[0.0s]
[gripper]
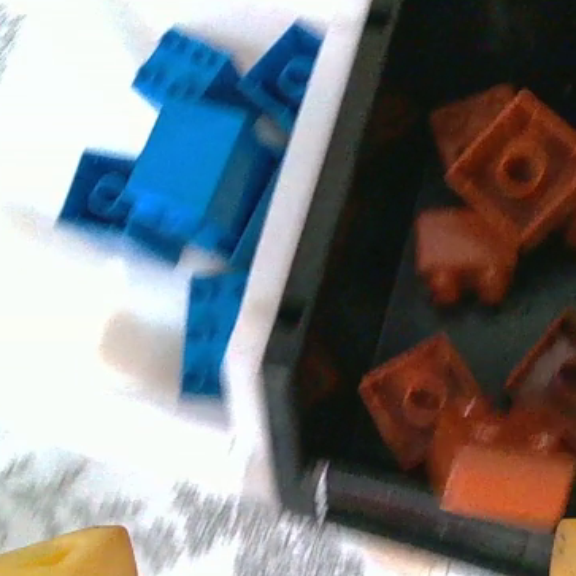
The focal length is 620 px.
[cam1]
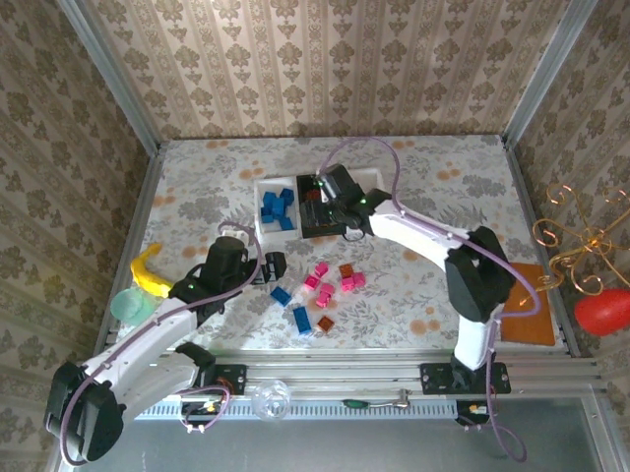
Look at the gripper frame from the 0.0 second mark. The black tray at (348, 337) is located 10.5 cm from the end effector's fingertips.
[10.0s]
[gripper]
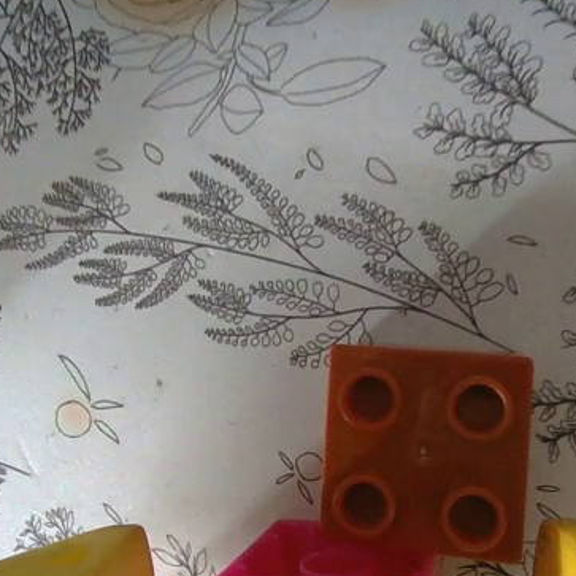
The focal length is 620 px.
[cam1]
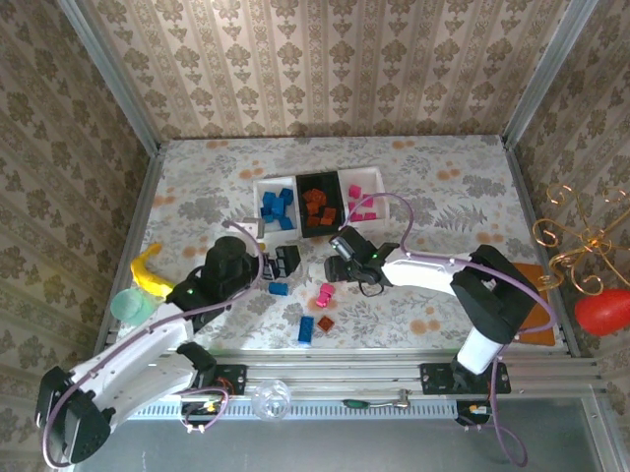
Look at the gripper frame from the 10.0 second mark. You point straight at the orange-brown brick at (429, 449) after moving 1.3 cm right and 1.4 cm up.
